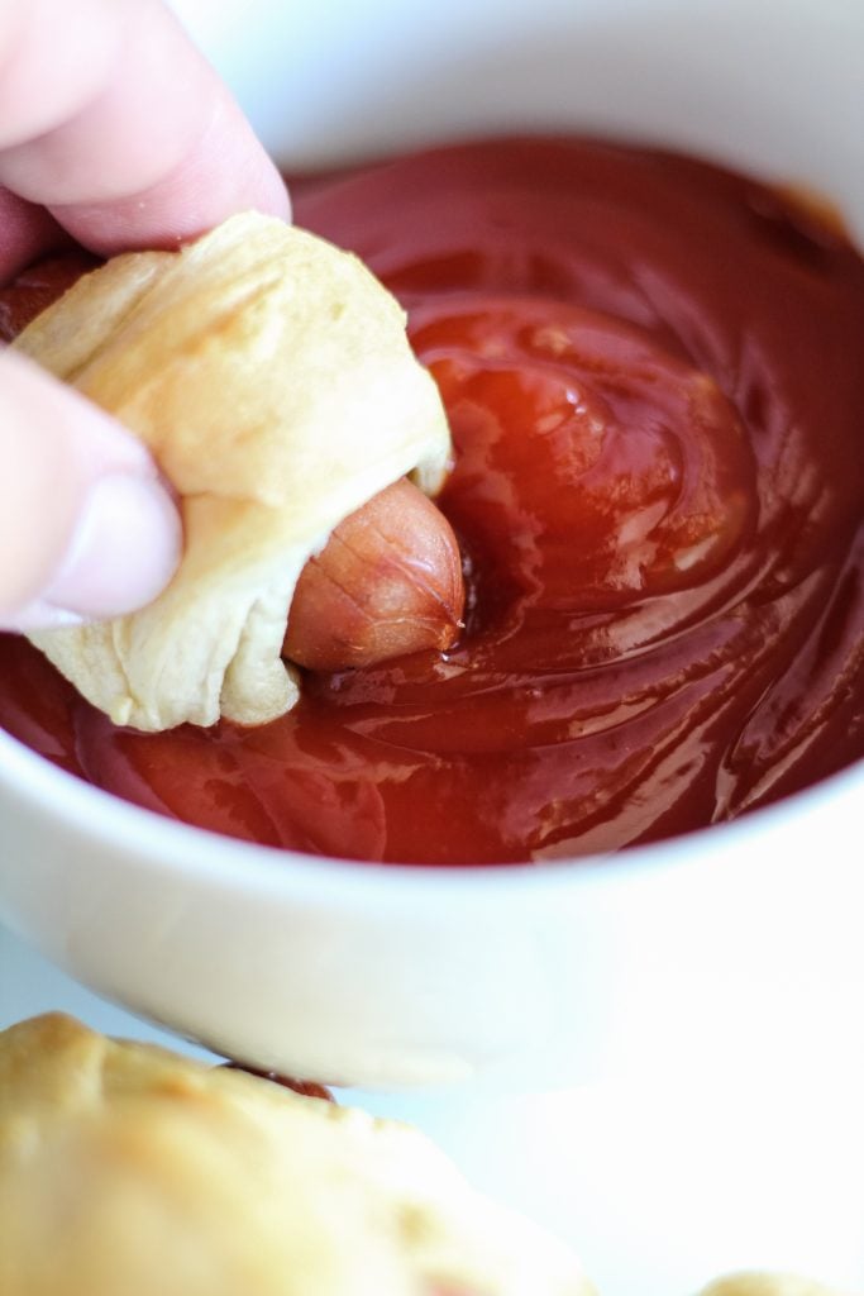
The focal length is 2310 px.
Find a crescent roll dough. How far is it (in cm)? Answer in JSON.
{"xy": [238, 449], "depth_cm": 17.5}
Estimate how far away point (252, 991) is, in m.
0.172
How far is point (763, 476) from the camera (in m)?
0.216
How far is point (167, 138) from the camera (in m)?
0.199
